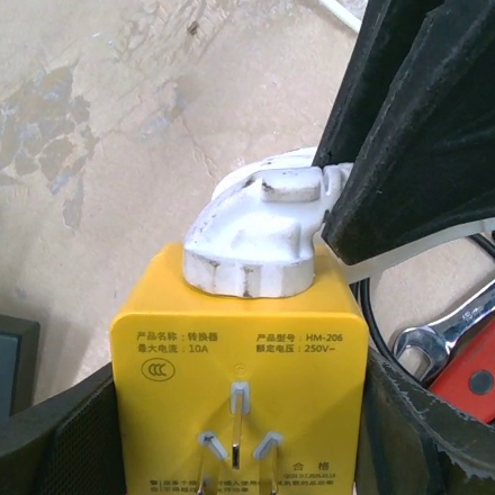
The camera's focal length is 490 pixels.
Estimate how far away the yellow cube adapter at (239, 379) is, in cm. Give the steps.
Physical size ≈ 5.9 cm
Opposite edges: (114, 379), (363, 379)
Size in pixels = 363 - 114 = 249 px
Depth = focal length * physical size / size in pixels = 490 * 5.9 / 249 = 11.6 cm
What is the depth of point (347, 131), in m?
0.12
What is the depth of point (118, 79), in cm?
32.9
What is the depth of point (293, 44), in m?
0.32
